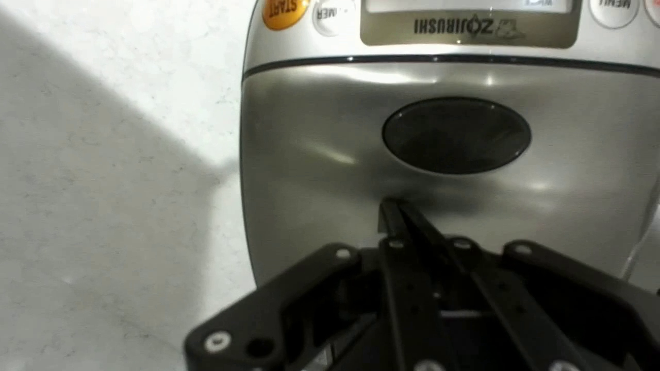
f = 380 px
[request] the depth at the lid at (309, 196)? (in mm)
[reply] around 194 millimeters
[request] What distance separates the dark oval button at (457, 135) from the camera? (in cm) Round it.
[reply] around 16 centimeters
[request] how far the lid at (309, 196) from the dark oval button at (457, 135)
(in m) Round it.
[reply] around 0.08 meters
